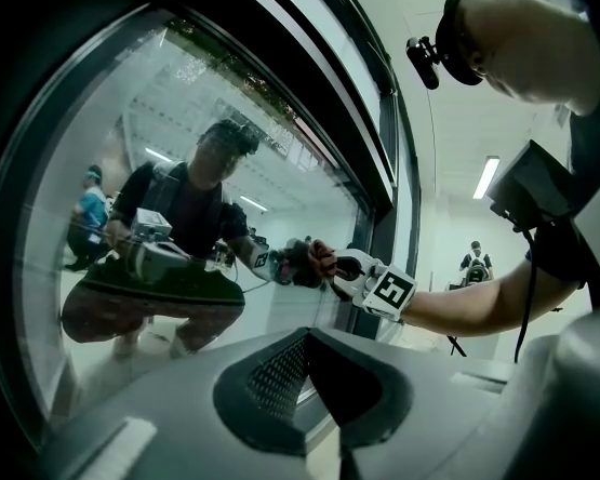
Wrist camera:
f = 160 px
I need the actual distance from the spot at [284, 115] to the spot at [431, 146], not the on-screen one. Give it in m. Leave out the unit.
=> 2.72
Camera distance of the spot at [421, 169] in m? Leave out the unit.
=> 2.35
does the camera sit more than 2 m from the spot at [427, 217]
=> Yes.
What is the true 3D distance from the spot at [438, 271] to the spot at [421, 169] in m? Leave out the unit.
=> 1.87
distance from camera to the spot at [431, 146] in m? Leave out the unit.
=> 1.84
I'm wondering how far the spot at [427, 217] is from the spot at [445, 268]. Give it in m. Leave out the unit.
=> 1.03
